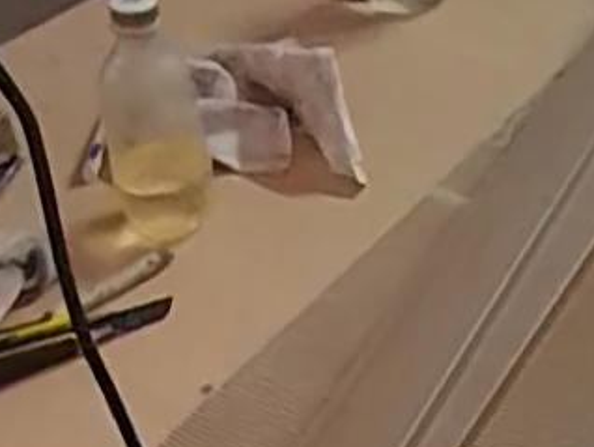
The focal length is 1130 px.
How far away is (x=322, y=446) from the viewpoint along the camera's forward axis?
62.1cm

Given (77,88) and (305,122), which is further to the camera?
(77,88)

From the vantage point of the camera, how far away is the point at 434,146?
1.032 meters

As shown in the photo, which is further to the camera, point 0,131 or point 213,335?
point 0,131

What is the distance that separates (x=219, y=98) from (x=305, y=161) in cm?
7.6

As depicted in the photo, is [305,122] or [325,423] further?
[305,122]

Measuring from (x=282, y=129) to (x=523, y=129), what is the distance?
17.4 centimetres

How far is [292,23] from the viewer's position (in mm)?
1052

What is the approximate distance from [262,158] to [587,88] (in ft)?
0.808

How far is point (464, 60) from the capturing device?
3.234 feet

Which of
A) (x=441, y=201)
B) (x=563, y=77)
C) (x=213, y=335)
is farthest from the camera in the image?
(x=563, y=77)

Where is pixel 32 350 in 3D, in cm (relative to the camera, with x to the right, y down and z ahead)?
(-15.3, 7.4, 66.8)

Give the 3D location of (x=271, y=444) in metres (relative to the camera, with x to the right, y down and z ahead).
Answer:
(-0.014, 0.123, 0.632)

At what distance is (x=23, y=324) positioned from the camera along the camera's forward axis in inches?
27.30

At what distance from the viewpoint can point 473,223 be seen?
735 mm

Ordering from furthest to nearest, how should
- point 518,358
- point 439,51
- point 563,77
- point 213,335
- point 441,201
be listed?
point 439,51, point 563,77, point 441,201, point 213,335, point 518,358

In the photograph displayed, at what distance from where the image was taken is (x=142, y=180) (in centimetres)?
75.9

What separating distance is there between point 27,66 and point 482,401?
0.608 meters

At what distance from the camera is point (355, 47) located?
1012 millimetres

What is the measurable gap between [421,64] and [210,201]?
0.996 ft

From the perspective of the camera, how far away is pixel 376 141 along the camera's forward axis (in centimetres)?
104.6

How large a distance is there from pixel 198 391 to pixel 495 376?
6.79 inches

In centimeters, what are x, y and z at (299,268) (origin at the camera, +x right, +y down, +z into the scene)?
(0.2, 2.9, 73.1)
